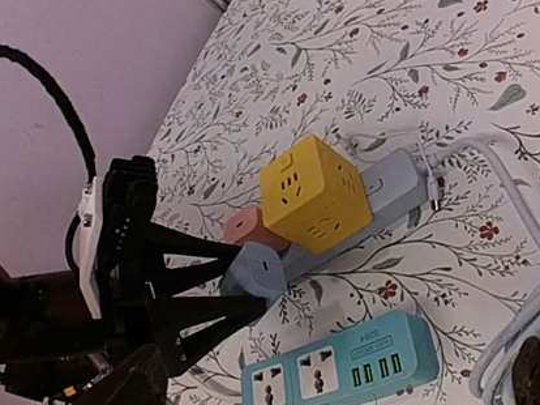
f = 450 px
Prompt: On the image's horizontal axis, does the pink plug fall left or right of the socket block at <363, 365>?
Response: left

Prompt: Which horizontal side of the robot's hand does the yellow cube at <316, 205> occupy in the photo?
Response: left

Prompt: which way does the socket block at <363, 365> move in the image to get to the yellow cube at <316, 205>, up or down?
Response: up

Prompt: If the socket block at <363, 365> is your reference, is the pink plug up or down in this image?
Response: up

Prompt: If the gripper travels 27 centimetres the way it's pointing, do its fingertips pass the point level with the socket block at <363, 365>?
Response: yes

